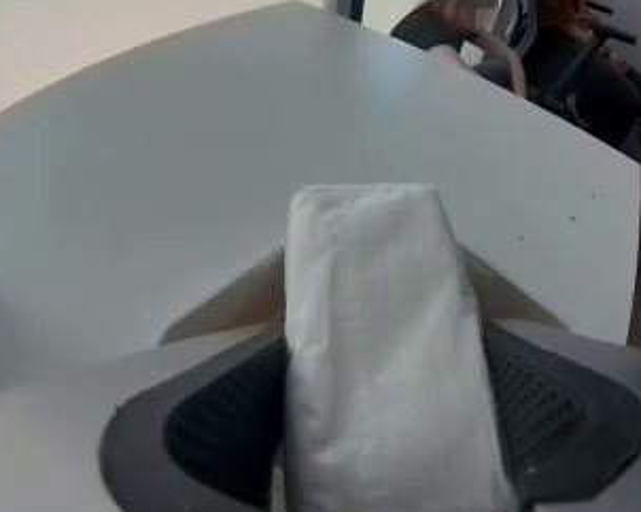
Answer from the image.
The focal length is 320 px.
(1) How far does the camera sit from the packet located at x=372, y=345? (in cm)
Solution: Its depth is about 9.6cm.
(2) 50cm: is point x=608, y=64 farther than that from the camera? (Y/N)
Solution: Y
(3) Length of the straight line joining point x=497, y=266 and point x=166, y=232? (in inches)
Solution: That's roughly 8.7in.
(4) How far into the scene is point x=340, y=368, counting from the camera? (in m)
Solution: Maybe 0.095m.
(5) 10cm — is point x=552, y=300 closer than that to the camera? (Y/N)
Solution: N
